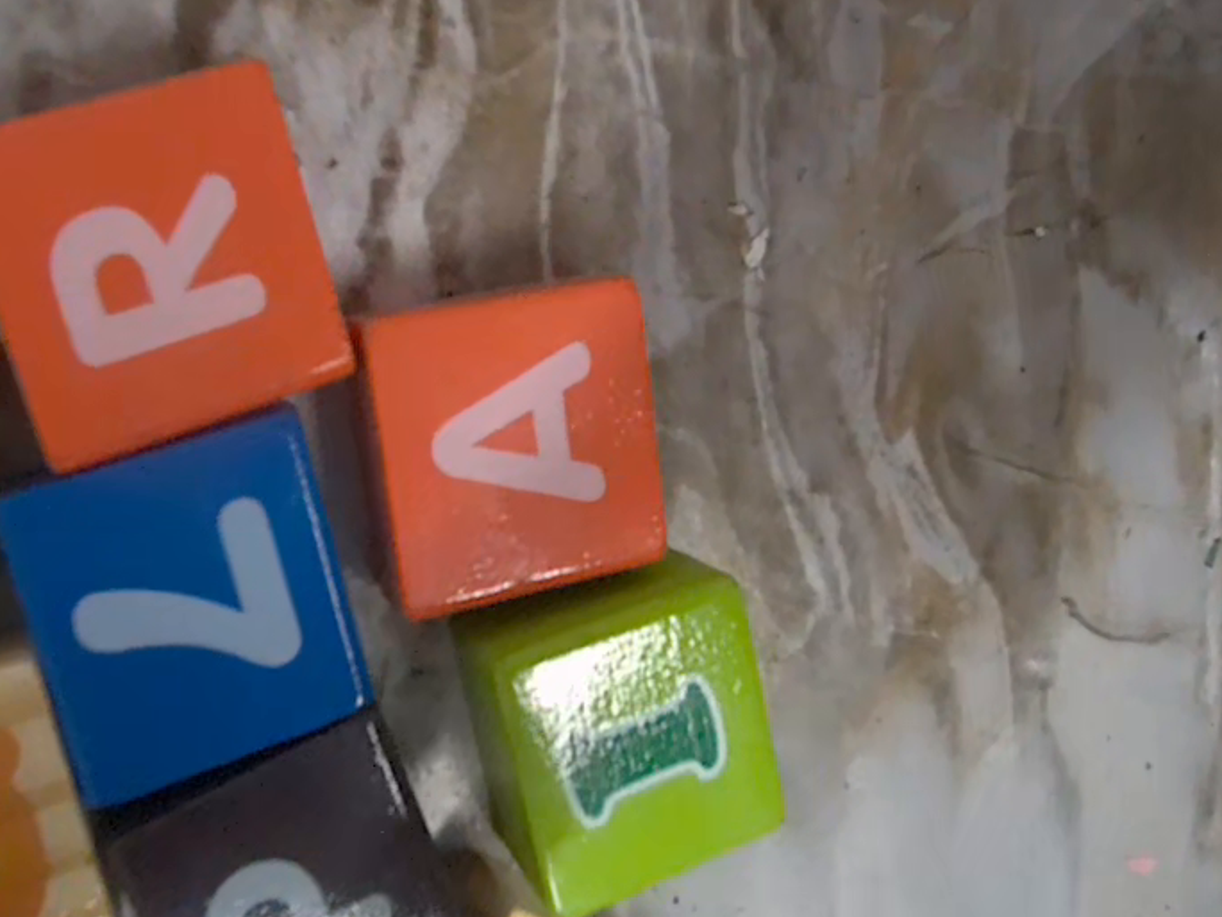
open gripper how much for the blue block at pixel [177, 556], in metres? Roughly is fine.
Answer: 0.03 metres.
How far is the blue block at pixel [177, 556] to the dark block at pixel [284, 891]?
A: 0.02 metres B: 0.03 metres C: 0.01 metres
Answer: B
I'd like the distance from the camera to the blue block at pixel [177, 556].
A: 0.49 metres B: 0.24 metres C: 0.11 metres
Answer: C
